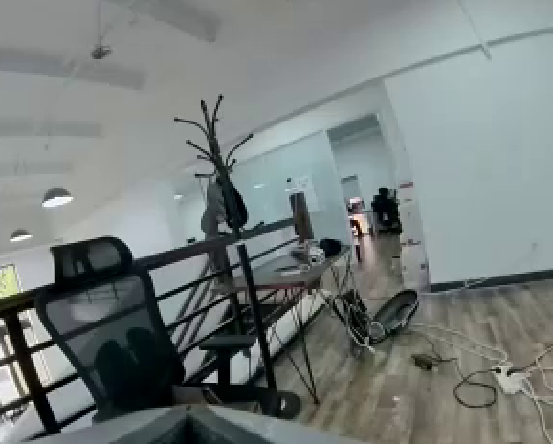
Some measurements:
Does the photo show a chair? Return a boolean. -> True
